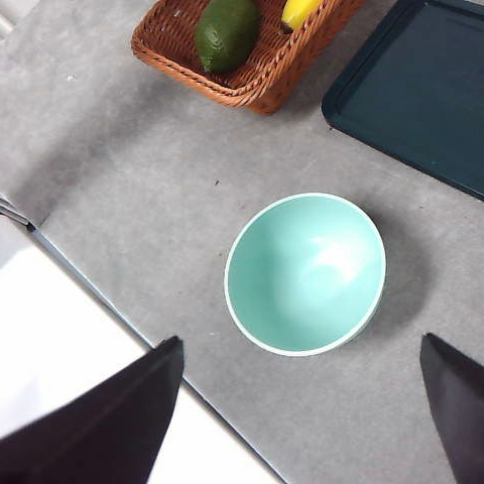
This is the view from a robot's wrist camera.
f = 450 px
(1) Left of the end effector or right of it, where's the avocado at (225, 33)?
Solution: left
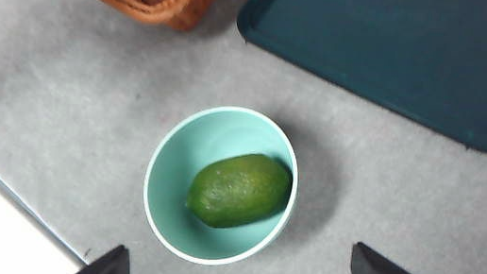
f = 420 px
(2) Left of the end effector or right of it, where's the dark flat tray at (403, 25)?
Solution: right
